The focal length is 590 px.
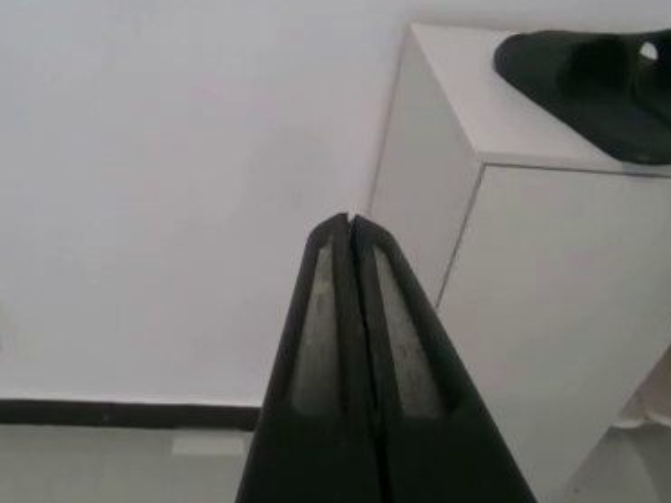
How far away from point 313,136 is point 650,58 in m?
0.364

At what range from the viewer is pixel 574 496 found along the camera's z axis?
944mm

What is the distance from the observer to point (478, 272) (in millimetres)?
495

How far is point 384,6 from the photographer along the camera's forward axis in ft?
2.120

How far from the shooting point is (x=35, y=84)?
65.1 centimetres

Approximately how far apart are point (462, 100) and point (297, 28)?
249mm

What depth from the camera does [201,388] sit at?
995 mm

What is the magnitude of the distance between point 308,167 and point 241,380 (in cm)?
42.7

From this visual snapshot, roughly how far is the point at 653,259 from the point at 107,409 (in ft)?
2.850

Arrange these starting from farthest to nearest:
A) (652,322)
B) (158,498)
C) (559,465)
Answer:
(158,498) > (559,465) > (652,322)

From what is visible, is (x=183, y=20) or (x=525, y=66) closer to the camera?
(x=525, y=66)

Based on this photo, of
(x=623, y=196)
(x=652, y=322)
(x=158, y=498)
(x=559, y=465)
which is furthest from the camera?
(x=158, y=498)

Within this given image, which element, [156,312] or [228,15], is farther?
[156,312]

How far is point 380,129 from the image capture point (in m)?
0.727

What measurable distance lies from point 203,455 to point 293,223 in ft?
1.605

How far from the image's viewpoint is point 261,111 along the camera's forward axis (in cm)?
70.0

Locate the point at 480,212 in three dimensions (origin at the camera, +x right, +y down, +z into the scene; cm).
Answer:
(10.8, -3.0, 45.4)

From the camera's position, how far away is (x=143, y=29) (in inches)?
24.77

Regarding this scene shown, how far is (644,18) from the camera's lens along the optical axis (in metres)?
0.692

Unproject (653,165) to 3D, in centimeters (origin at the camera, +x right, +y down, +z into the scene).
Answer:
(23.6, -6.4, 44.8)

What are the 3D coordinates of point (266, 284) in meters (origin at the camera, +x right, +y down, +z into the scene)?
(-0.105, 0.049, 0.864)

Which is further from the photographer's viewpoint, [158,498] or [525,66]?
[158,498]

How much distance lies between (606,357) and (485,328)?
0.148m
